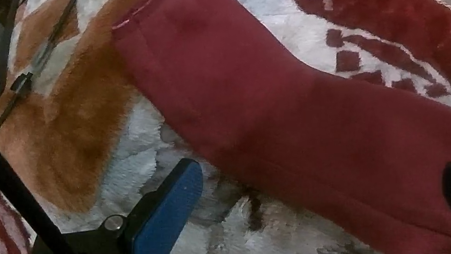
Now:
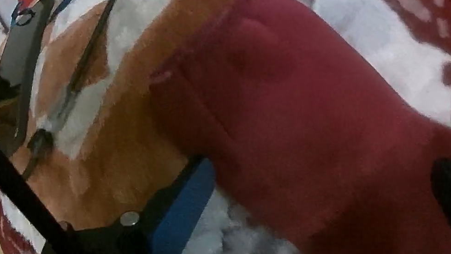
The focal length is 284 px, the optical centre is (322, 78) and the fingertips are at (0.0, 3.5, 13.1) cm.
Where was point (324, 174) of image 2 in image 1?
[232, 104]
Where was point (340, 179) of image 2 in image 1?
[244, 108]
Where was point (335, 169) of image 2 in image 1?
[240, 100]
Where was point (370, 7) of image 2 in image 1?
out of view
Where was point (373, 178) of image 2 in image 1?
[269, 109]
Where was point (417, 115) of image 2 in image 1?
[303, 65]
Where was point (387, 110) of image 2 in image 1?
[278, 60]
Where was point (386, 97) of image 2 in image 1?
[277, 51]
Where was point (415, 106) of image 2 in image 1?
[302, 59]
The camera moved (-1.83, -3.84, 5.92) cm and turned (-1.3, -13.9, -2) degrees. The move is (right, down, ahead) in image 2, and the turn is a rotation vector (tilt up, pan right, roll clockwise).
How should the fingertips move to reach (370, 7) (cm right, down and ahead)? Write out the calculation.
Match in image 1: out of view, so can't triangulate
Estimated depth ≈ 16.7 cm
Right of the camera = (x - centre x) · depth / focal length = (370 - 322) · 16.7 / 284 = 2.8 cm
Down from the camera = (y - centre y) · depth / focal length = (7 - 78) · 16.7 / 284 = -4.2 cm
Offset = (right, down, depth) - fingertips = (2.8, -4.2, 16.7) - (0.0, 3.5, 13.1) = (2.8, -7.7, 3.6) cm
Between the fingers? no
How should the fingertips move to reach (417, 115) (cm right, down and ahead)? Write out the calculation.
Match in image 1: (303, 65)
Lens distortion: small
Without the rotation = (303, 65) rotated by (1.3, 13.9, 2) degrees = (373, 59)
Parallax in y = 59 - 115 = -56 px
Pixels from centre = 59 - 78 = -19 px
Depth = (focal length · move down - pixels from centre · move ahead) / parallax = (284 · (-3.84) - (-19) · 5.92) / (-56) = (-1090.56 - (-112.48)) / (-56) = -978.08 / (-56) = 17.5 cm
Right of the camera ≈ 6.1 cm
Down from the camera ≈ 2.4 cm
Offset = (right, down, depth) - fingertips = (6.1, 2.4, 17.5) - (0.0, 3.5, 13.1) = (6.1, -1.1, 4.4) cm
Between the fingers? no
